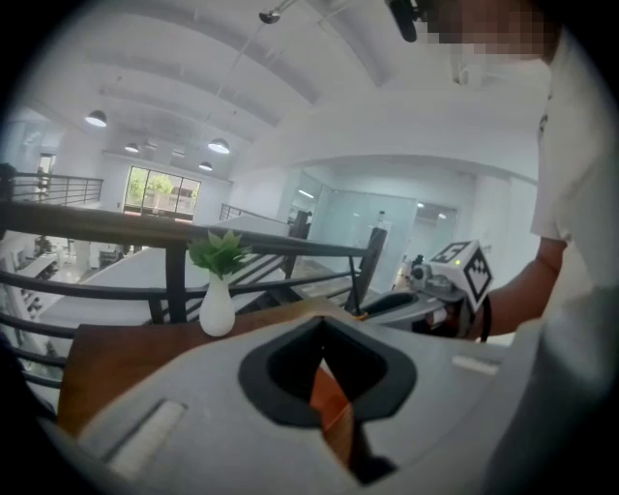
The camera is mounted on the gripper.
1. Out of point (214,241) and point (440,202), which one is the farther away?
point (440,202)
2. Nearer to camera: point (397,208), or point (404,305)?
point (404,305)
3. Work out whether point (275,277) or point (196,296) is the more distant one.
point (275,277)
4. what depth is point (340,249) at
99.3 cm
